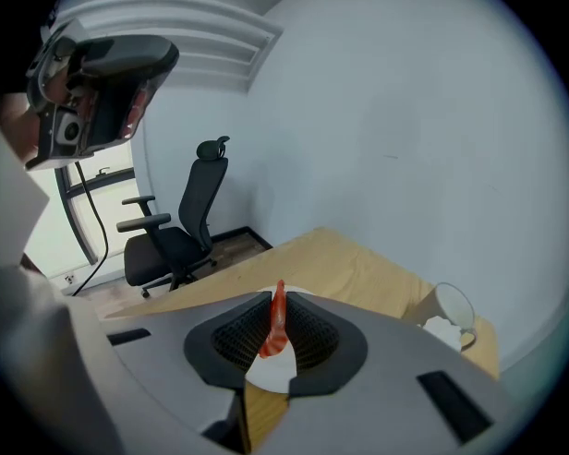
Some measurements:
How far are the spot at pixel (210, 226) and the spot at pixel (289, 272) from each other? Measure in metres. around 1.325 meters
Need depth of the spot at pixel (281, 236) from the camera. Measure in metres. around 1.171 meters
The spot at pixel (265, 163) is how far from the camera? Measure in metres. around 1.071 meters
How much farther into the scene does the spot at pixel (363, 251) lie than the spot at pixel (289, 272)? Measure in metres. around 0.079 meters
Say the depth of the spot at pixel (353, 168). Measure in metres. around 0.579 meters
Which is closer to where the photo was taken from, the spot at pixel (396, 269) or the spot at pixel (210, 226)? the spot at pixel (396, 269)
